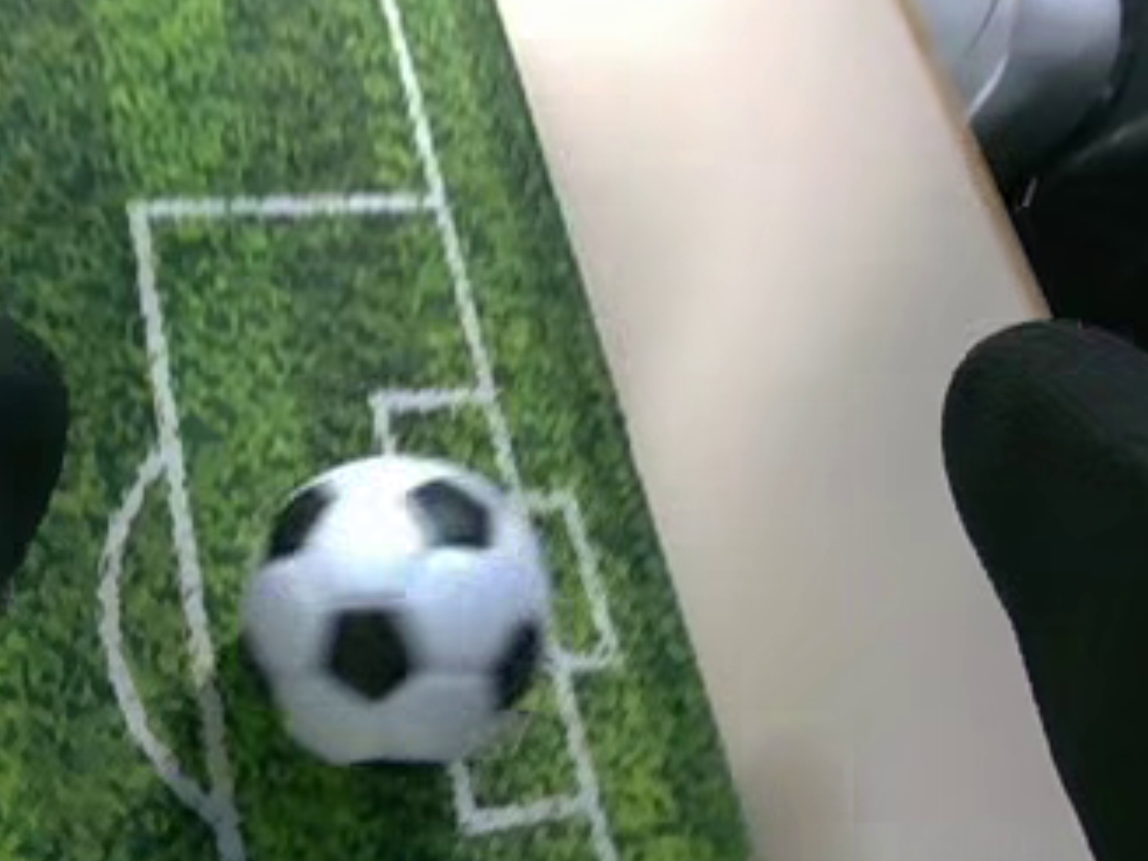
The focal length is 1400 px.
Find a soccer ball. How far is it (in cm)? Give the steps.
Position in the image: (400, 596)
Opposite edges: (246, 609), (551, 609)
Apparent size = 551 - 246 = 305 px
Real size ~ 2.3 cm
Depth = focal length * real size / apparent size = 1400 * 2.3 / 305 = 10.6 cm
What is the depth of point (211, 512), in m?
0.116
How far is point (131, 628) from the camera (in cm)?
11.0
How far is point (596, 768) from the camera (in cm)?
11.3
